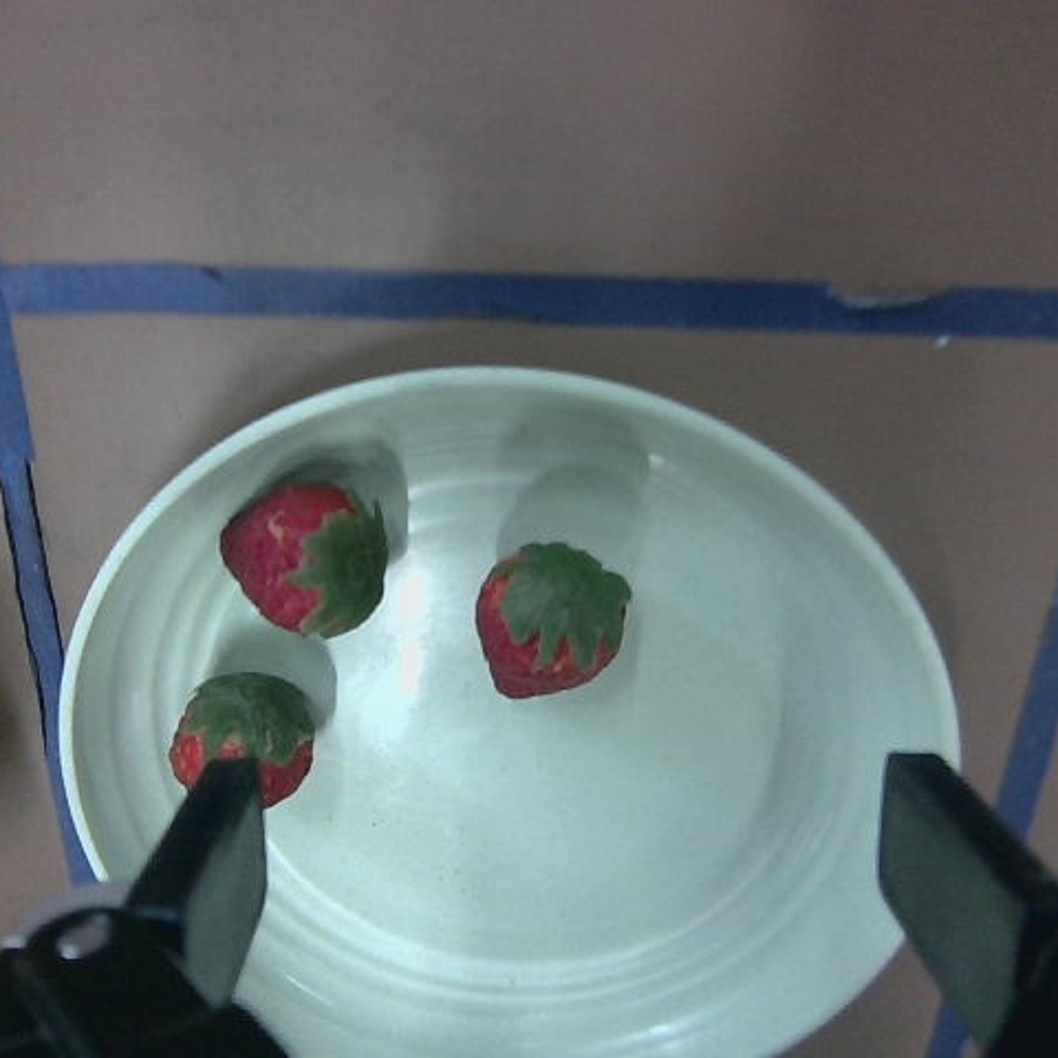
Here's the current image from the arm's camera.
Edge to edge, the red strawberry seen at (549, 611) spans three centimetres.
